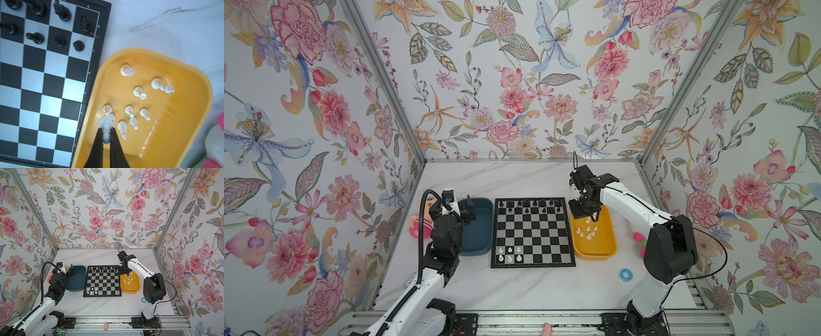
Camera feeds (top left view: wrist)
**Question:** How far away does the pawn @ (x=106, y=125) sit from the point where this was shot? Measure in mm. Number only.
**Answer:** 95

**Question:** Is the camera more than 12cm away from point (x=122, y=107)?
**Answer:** yes

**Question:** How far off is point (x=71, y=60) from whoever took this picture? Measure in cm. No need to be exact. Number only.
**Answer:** 15

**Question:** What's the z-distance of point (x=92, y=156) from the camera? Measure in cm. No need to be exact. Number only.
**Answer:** 6

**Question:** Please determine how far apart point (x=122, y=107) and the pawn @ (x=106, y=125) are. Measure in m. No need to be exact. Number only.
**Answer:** 0.11

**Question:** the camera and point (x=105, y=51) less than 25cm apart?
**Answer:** yes

